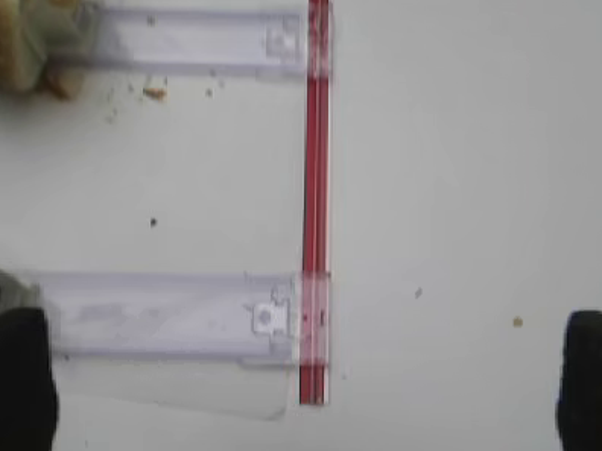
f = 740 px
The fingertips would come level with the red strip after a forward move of 21 cm.
